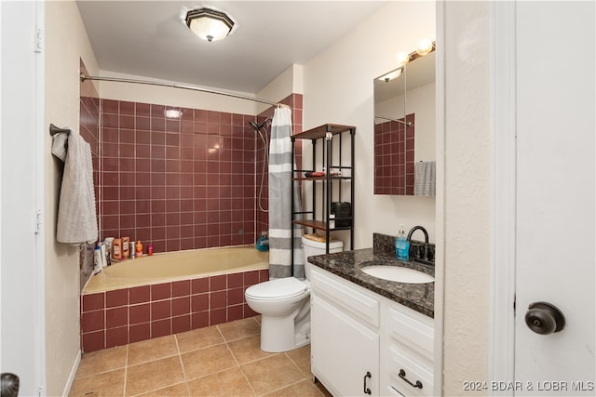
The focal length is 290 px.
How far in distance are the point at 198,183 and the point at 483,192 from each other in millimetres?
3299

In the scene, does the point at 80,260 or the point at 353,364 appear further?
the point at 80,260

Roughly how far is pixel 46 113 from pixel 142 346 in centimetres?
183

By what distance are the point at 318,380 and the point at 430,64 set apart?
2.03m

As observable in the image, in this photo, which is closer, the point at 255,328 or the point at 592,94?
the point at 592,94

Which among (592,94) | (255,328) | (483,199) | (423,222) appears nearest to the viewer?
(592,94)

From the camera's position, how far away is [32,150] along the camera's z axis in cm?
106

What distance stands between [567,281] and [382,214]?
58.6 inches

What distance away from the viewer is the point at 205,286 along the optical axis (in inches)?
101

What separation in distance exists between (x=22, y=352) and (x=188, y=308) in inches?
64.8

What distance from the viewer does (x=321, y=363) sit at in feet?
5.56

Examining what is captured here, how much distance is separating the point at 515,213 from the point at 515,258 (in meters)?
0.10

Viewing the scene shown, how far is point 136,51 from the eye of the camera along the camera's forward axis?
2.61 metres

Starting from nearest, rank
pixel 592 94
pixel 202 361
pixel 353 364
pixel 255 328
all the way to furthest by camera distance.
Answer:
1. pixel 592 94
2. pixel 353 364
3. pixel 202 361
4. pixel 255 328

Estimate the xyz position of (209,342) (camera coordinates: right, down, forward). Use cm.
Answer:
(-71, 117, 231)

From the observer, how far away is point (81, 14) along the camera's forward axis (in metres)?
2.04

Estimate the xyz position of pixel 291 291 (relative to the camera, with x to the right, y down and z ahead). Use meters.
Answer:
(-0.05, 0.71, 2.16)

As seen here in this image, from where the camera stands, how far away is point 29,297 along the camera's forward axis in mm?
1020

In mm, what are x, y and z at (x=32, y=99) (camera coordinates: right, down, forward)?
(-960, -356, 1029)

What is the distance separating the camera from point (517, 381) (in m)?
0.60

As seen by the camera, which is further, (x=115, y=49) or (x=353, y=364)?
(x=115, y=49)

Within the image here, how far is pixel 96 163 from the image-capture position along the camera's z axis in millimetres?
2916

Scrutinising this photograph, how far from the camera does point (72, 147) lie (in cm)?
152
